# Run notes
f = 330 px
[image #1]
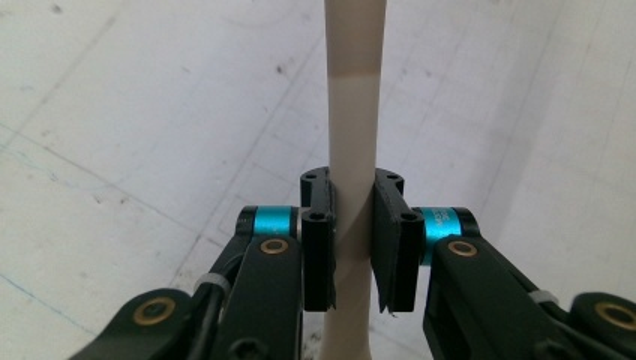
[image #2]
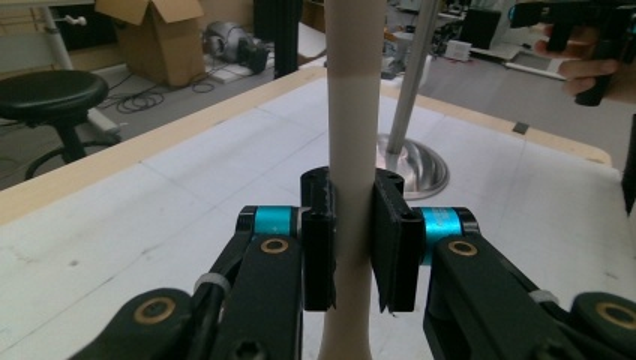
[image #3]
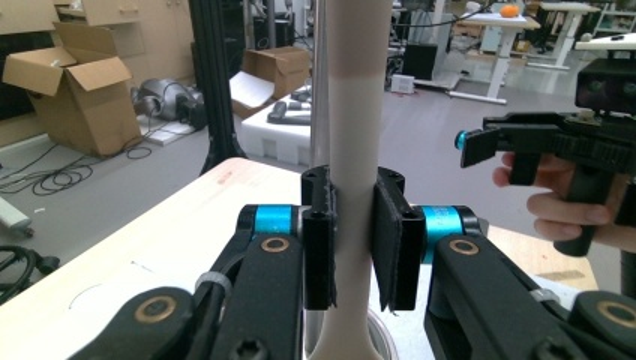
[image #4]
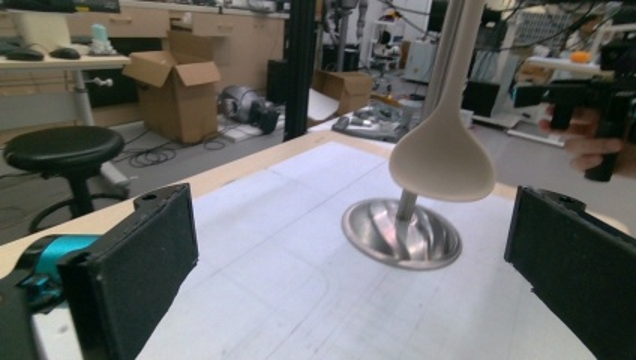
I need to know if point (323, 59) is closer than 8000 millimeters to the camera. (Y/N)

Y

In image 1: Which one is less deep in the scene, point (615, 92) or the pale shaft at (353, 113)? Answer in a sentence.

Between point (615, 92) and the pale shaft at (353, 113), the one more in the foreground is the pale shaft at (353, 113).

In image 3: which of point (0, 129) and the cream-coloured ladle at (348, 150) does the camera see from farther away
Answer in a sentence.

Of point (0, 129) and the cream-coloured ladle at (348, 150), the more remote from the camera is point (0, 129).

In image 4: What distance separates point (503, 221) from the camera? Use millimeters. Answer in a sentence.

Point (503, 221) appears at a camera distance of 463 millimeters.

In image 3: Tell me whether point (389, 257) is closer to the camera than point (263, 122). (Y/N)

Y

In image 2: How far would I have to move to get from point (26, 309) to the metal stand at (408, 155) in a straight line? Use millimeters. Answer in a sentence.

In the real scene, point (26, 309) and the metal stand at (408, 155) are separated by 406 millimeters, point to point.

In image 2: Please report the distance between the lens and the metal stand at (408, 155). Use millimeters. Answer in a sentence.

Looking through the camera, the metal stand at (408, 155) is about 430 millimeters away.

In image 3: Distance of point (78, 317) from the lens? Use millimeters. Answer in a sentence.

Relative to the camera, point (78, 317) sits at a depth of 319 millimeters.

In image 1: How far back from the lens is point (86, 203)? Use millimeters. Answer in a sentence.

Seen from the camera, point (86, 203) lies at a depth of 174 millimeters.

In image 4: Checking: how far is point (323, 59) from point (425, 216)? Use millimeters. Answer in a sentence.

Measured in 3D, the distance from point (323, 59) to point (425, 216) is 3598 millimeters.

